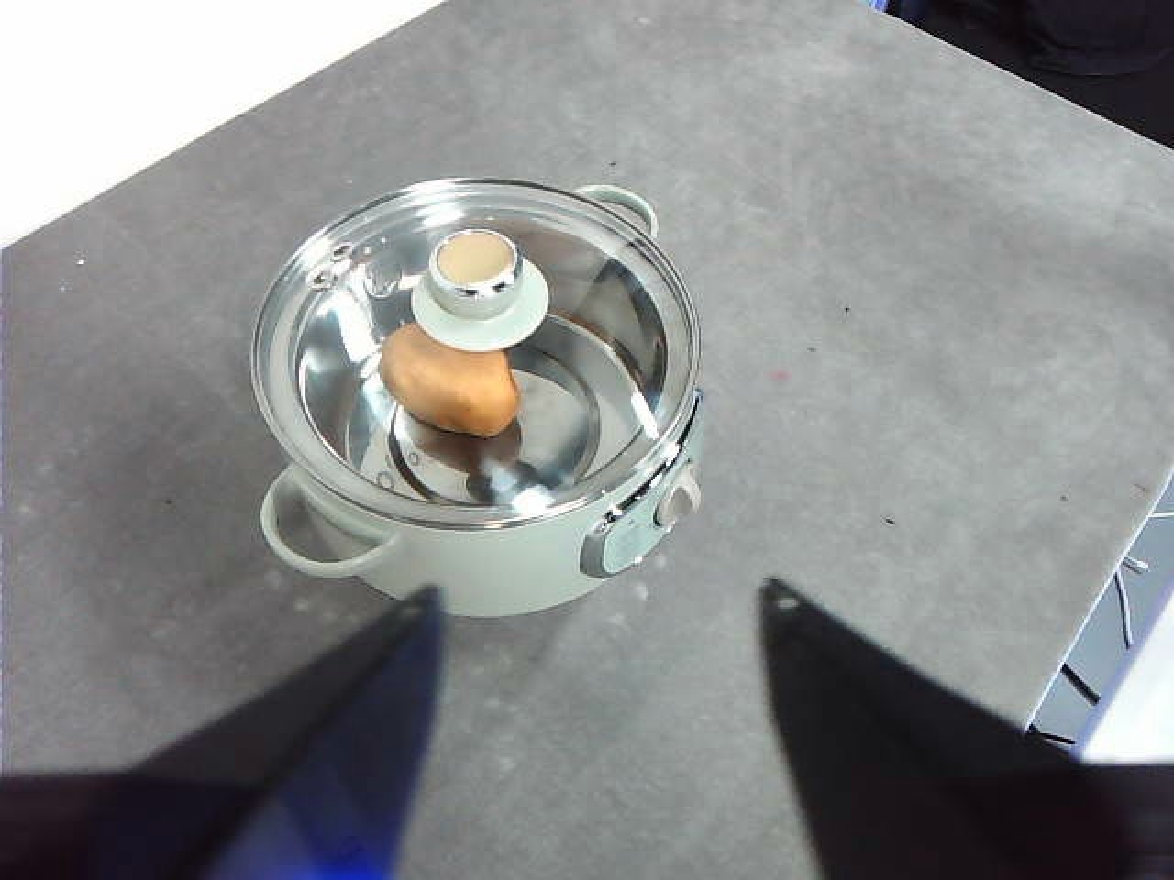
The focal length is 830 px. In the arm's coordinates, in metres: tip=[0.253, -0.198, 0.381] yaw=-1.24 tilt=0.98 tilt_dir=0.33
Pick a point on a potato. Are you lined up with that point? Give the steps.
Potato: pixel (450, 384)
Where the gripper would land, going straight down: below the picture
Gap right in the picture ≈ -0.083 m
Gap up in the picture ≈ 0.246 m
Picture right, in the arm's axes = (cos(yaw), sin(yaw)) = (cos(-1.24), sin(-1.24)) = (0.325, -0.946)
Picture up, in the arm's axes = (-sin(yaw), cos(yaw)) = (0.946, 0.325)
Move = gap right × picture right + gap up × picture up = -0.083 × (0.325, -0.946) + 0.246 × (0.946, 0.325) = (0.206, 0.158) m
Target = tip + move = (0.253, -0.198) + (0.206, 0.158) = (0.459, -0.040) m
Distance to move = √(0.206² + 0.158²) = 0.260 m
Lined up (within 0.02 m)? 0.260 ≥ 0.02, so no
